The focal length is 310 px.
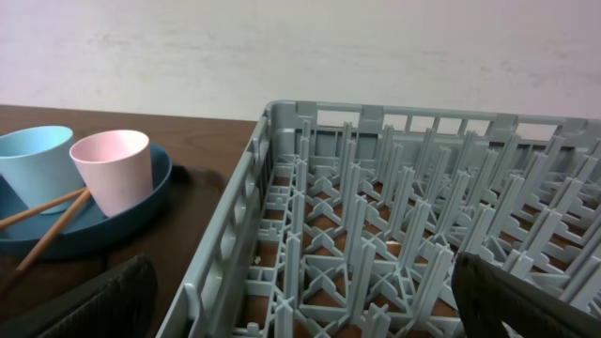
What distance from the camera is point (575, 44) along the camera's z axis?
484 millimetres

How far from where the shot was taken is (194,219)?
35.7 cm

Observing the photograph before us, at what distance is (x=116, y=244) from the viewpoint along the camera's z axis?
0.318 meters

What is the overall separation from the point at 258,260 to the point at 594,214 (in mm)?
377

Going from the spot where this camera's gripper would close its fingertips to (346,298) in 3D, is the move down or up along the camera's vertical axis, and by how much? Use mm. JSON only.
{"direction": "down", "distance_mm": 77}

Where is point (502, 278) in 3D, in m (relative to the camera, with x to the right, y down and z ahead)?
(0.051, 0.028, 0.075)

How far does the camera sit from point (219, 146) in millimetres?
514

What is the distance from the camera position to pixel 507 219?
341 mm

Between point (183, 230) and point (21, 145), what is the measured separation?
8.04 inches

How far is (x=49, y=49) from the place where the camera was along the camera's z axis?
1.883 ft

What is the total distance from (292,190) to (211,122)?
28.6cm

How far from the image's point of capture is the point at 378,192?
1.342ft

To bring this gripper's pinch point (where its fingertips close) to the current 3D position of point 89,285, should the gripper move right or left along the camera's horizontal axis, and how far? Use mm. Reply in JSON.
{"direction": "left", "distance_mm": 49}

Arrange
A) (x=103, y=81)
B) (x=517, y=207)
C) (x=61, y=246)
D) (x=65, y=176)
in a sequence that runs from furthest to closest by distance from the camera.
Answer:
(x=103, y=81)
(x=517, y=207)
(x=65, y=176)
(x=61, y=246)

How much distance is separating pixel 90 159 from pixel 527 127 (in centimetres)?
56.4

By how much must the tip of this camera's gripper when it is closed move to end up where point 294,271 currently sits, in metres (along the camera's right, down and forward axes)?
(-0.002, 0.042, 0.131)

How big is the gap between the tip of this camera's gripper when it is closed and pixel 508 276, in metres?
0.057

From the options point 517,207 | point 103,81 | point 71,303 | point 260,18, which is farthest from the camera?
point 103,81

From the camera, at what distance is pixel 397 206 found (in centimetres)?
33.1

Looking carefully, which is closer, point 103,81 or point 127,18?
point 127,18

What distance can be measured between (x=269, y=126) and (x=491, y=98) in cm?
41.4

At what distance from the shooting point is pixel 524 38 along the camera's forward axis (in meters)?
0.486

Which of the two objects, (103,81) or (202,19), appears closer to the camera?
(202,19)

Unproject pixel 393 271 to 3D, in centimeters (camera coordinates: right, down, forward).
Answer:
(8.9, 9.6, 28.1)

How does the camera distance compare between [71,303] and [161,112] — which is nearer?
[71,303]

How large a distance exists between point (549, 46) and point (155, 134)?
2.229 ft

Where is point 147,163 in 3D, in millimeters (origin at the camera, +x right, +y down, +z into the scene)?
(-161, -4, 326)
